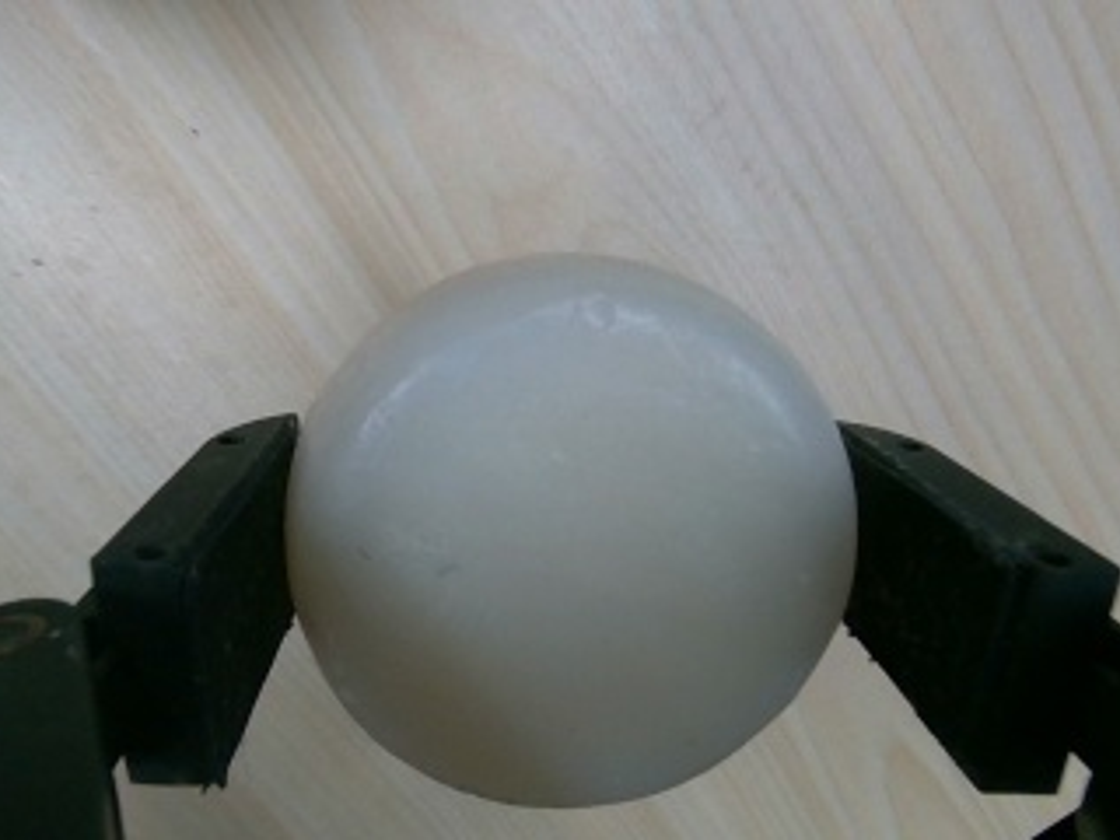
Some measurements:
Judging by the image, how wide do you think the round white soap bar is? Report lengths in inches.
2.5
